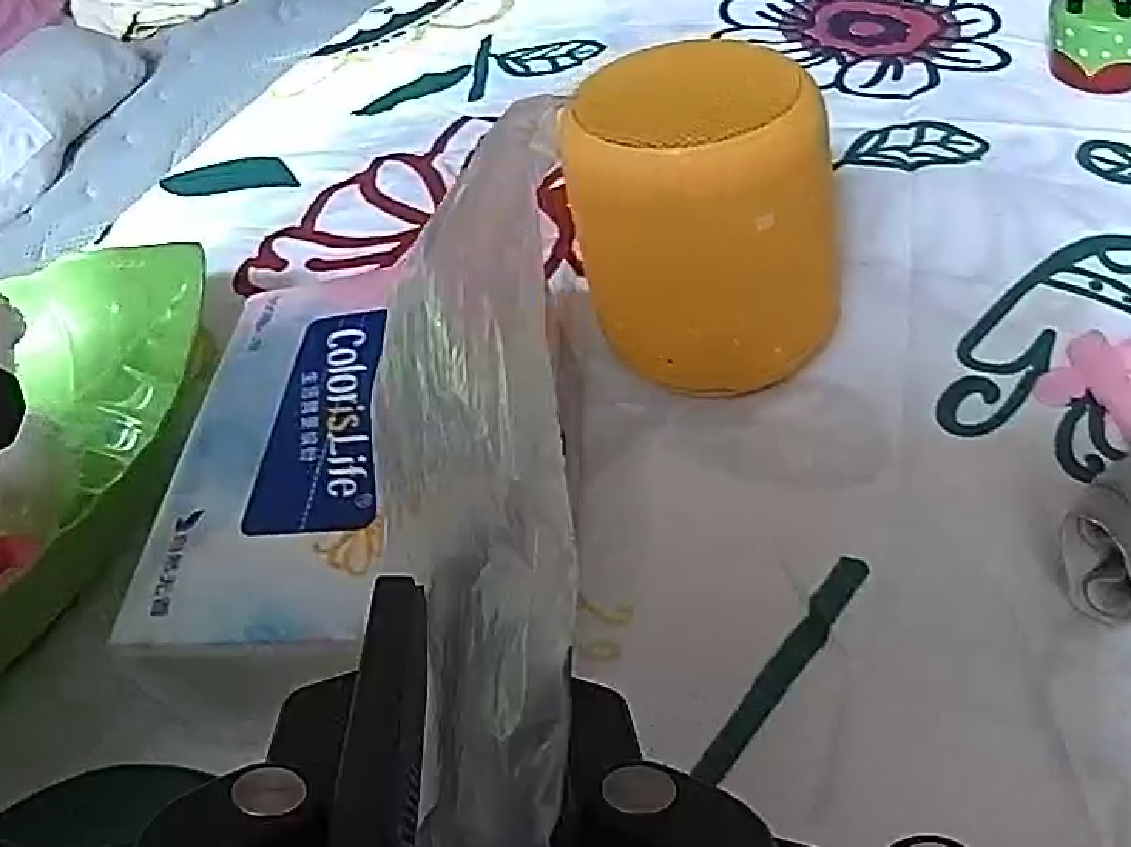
how long is the yellow cup at (699, 151) actually, not in the image
No need to be exact. 10 cm
Edge to edge, how wide is the yellow cup at (699, 151)? No need to be exact. 7 cm
For the yellow cup at (699, 151) and the green bowl, which is farther from the camera? The green bowl
